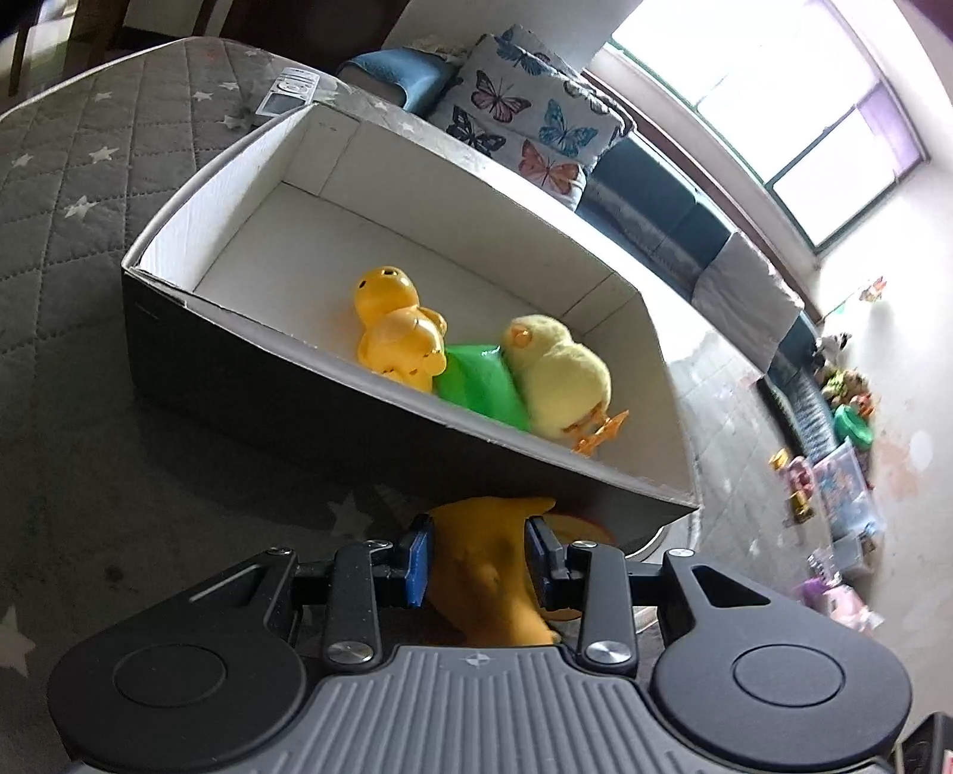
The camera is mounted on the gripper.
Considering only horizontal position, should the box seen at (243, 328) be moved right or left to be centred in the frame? right
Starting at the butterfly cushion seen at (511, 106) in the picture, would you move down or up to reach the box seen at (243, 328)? down
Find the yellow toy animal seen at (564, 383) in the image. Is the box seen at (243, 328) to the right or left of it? left
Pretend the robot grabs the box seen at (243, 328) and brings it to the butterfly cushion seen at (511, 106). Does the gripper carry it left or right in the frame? right
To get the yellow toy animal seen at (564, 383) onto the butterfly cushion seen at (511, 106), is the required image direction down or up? up
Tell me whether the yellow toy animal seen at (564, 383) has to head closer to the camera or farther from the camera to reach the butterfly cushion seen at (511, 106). farther
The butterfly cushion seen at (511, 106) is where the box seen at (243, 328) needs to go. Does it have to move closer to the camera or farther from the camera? farther
